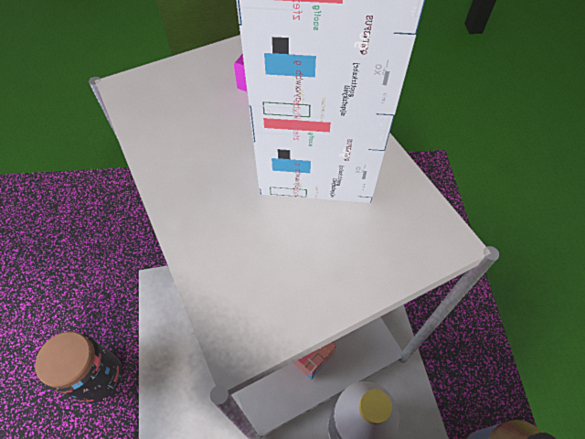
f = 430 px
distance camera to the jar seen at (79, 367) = 0.515 metres.
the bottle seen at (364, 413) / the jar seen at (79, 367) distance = 0.338 metres.
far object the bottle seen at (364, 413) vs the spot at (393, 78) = The bottle seen at (364, 413).
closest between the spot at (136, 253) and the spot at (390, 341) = The spot at (390, 341).
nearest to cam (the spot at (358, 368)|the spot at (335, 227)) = The spot at (335, 227).
